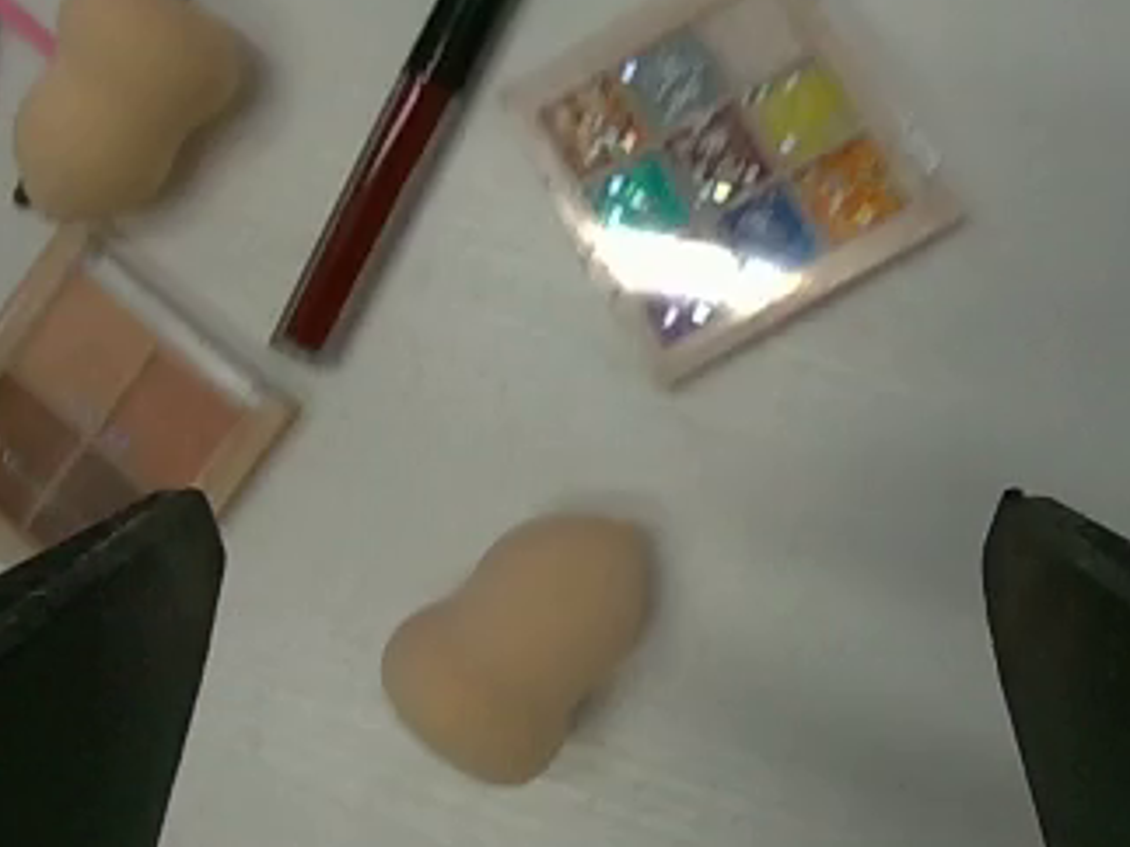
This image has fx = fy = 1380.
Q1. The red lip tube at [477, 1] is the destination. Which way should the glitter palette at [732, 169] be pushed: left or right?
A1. Left

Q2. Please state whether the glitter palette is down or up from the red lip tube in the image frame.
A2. Down

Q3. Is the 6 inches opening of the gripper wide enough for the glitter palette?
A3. Yes

